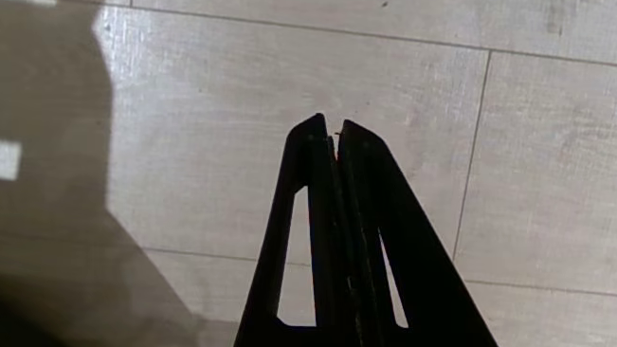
pixel (223, 101) distance from viewpoint ... 488 millimeters
pixel (207, 218) depth ... 507 millimeters
distance from camera to pixel (143, 219) ... 505 millimeters
